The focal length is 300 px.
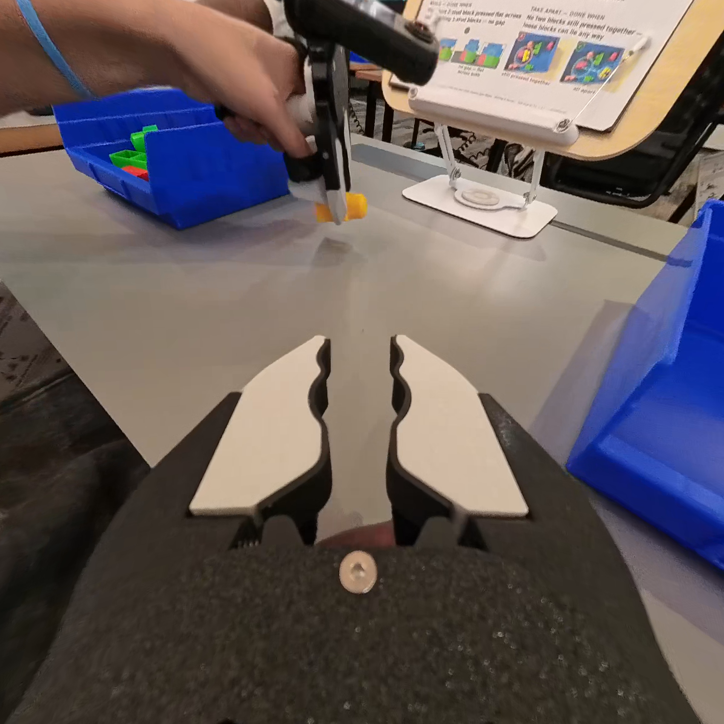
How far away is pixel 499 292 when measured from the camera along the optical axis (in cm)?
33.5

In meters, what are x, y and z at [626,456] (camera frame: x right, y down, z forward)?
(0.131, 0.047, 0.150)

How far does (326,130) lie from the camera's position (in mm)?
265

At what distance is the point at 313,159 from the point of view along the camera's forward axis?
0.289 metres

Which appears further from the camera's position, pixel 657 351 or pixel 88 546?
pixel 88 546

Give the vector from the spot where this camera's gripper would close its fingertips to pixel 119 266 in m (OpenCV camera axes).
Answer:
(-0.252, -0.090, 0.173)

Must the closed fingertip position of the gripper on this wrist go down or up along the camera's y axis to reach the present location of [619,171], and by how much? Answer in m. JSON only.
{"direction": "up", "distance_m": 0.876}

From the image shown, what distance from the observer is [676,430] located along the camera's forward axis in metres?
0.225

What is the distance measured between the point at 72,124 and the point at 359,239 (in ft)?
1.301

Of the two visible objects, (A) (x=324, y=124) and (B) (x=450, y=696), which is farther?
(A) (x=324, y=124)

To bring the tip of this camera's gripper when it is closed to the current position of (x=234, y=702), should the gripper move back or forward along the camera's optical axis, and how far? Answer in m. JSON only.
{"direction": "back", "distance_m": 0.106}

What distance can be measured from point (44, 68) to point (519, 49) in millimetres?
442

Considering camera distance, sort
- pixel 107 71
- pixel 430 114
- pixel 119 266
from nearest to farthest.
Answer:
pixel 107 71, pixel 119 266, pixel 430 114

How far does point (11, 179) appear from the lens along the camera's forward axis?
0.443m

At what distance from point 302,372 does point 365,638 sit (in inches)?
2.81

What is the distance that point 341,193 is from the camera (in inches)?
12.45

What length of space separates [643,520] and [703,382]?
7.09 inches

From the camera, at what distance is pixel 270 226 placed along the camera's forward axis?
1.330 ft

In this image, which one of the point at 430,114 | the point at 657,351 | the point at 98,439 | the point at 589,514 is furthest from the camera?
the point at 430,114

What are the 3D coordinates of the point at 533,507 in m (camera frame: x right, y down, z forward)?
(0.035, 0.030, 0.063)

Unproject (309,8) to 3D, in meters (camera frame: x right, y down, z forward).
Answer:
(-0.038, -0.254, 0.218)

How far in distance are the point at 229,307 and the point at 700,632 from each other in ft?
1.210

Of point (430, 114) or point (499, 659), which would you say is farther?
point (430, 114)

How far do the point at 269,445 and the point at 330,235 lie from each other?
0.375 meters

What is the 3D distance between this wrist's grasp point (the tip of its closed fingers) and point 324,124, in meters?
0.230

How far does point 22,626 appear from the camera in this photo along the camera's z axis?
0.179 meters

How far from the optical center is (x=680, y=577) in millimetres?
162
